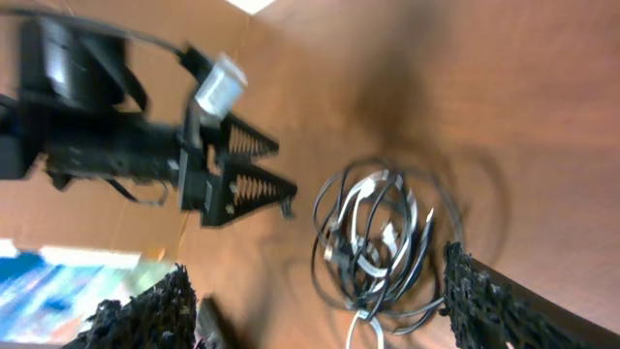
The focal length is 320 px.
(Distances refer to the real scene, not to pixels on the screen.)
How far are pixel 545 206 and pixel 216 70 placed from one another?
0.264m

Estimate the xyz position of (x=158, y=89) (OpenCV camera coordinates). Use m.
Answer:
(-0.413, -0.231, 0.867)

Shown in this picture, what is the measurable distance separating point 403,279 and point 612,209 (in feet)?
0.503

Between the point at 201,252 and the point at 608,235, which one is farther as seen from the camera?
the point at 201,252

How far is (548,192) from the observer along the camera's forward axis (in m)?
0.223

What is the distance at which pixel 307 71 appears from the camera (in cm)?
55.9

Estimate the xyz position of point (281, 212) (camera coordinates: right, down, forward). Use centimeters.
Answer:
(-4.2, 6.4, 51.0)

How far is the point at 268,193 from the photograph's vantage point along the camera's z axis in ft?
0.922

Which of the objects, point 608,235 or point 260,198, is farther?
point 260,198

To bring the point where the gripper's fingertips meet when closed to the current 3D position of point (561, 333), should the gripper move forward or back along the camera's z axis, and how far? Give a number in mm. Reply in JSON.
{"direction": "back", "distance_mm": 42}

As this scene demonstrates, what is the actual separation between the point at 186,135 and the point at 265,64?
518 mm

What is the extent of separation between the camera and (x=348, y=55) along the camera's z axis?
0.469 metres

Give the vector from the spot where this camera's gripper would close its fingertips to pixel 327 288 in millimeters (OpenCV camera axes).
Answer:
(26, 107, 290)

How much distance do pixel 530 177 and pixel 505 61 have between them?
0.108 m

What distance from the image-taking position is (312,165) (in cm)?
47.6

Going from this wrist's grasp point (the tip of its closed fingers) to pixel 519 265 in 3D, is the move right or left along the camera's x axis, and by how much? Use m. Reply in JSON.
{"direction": "right", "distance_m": 0.156}

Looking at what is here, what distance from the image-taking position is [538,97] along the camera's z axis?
24.4 centimetres

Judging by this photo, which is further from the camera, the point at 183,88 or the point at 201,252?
the point at 183,88

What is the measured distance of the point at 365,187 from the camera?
369mm

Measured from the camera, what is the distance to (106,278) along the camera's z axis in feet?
2.896

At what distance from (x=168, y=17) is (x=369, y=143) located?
0.758m

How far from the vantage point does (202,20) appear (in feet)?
2.944

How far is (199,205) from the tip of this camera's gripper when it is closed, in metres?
0.192

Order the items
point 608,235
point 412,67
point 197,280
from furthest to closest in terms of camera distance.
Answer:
point 197,280 → point 412,67 → point 608,235

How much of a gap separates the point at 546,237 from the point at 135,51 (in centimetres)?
94.1

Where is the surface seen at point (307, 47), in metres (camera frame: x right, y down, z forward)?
(0.001, -0.232, 0.581)

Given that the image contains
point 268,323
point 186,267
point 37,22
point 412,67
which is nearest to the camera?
point 37,22
